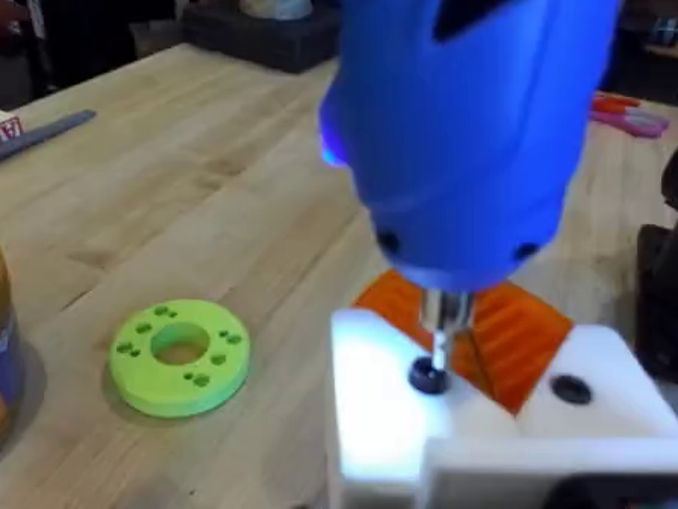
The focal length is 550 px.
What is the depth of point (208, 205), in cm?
52.7
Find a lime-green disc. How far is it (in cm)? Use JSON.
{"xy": [180, 344], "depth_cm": 37.5}
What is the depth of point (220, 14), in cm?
85.9
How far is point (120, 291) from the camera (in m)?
0.422
